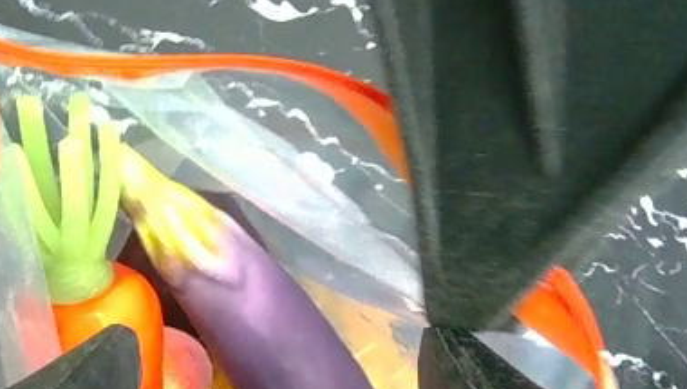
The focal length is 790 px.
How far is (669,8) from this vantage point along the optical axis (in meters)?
0.11

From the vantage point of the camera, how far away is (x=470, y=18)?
0.398ft

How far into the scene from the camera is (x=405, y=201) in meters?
0.43

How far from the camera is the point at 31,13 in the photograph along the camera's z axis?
357 millimetres

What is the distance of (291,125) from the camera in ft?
1.34

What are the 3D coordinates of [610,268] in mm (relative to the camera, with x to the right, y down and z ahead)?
(166, 47, 491)

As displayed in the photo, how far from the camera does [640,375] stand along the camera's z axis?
0.48 m

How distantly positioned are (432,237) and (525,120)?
0.03m

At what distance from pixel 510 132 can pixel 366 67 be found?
0.32 metres

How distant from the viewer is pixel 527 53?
4.51 inches

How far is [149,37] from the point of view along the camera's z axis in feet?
1.25

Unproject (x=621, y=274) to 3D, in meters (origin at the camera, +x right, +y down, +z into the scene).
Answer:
(0.174, 0.050, 0.495)

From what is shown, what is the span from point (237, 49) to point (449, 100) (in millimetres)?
292

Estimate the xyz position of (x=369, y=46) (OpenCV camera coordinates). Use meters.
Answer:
(0.014, -0.082, 0.446)

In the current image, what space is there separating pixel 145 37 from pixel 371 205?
142 millimetres

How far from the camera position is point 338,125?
0.42 meters
